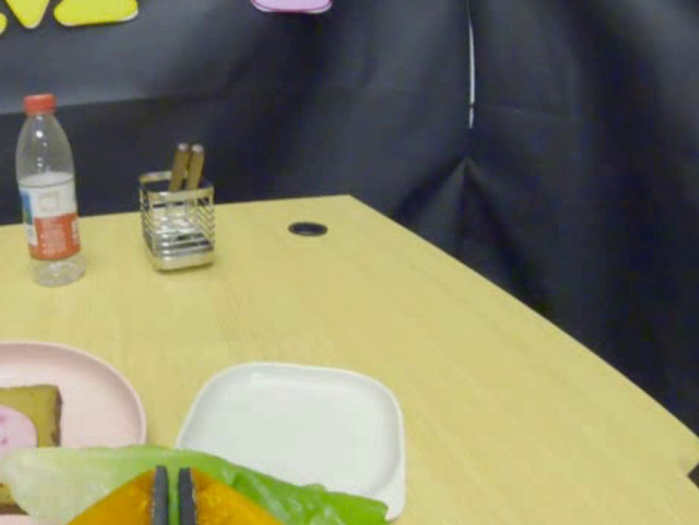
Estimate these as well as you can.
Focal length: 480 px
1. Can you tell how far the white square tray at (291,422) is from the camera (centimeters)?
Roughly 30.9 centimeters.
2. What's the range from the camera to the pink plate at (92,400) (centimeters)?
Maybe 28.1 centimeters.
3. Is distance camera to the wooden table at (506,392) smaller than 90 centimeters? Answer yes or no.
Yes
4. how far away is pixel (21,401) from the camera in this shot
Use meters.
Depth: 0.243 meters.
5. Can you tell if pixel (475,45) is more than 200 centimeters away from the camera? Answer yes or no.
No
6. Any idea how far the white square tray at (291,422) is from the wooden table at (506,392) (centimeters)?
My estimate is 18.3 centimeters.
